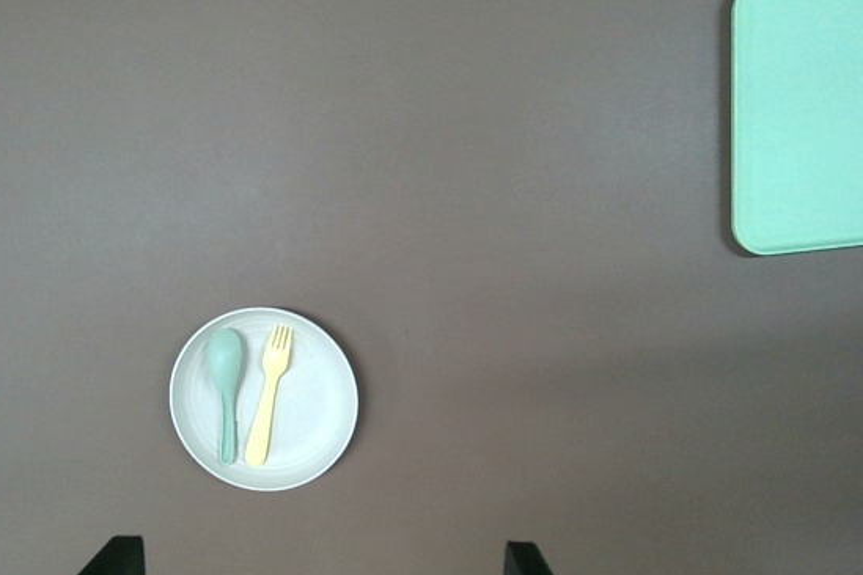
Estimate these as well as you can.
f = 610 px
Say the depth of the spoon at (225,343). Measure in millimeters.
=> Roughly 634 mm from the viewpoint.
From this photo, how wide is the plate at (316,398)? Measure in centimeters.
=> Approximately 19.9 cm.
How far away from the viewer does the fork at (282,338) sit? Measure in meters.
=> That's 0.642 m.
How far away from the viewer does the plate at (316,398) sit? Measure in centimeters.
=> 65.5 cm.
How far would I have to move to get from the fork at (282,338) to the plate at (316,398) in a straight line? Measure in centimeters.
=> The distance is about 7.4 cm.
